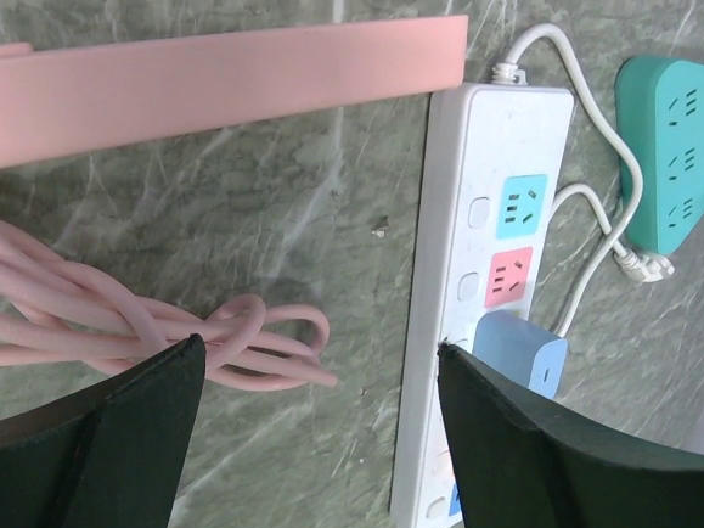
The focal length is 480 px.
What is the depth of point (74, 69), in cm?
12.8
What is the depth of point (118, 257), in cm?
19.4
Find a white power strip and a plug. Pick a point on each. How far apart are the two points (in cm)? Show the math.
White power strip: pixel (495, 136), depth: about 23.3 cm
Plug: pixel (519, 349), depth: about 25.6 cm
Gap in the image plane: about 10.9 cm
Depth gap = 25.6 - 23.3 = 2.3 cm
Straight-line distance = sqrt(gap in the image plane^2 + depth gap^2) = sqrt(10.9^2 + 2.3^2) = 11.1 cm
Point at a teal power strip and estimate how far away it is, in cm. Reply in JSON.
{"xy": [671, 100], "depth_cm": 29.5}
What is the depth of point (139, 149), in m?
0.183
